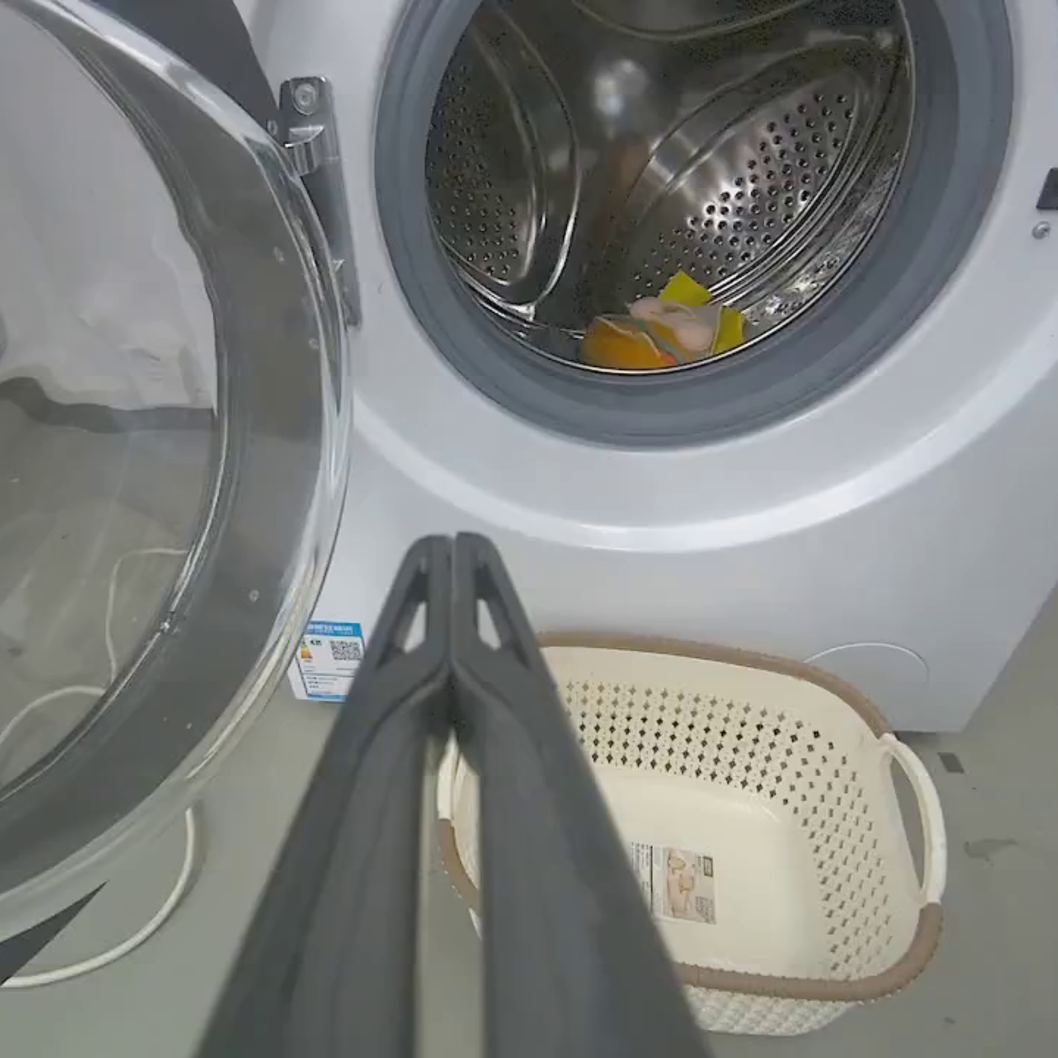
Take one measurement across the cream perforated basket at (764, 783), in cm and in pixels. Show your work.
True size ≈ 25.1 cm
Edge pixels: (707, 648), (857, 1003)
Apparent size = √((857 - 707)² + (1003 - 648)²) = 385 px
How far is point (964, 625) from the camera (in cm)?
55.0
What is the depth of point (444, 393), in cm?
50.3
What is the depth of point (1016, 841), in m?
0.585
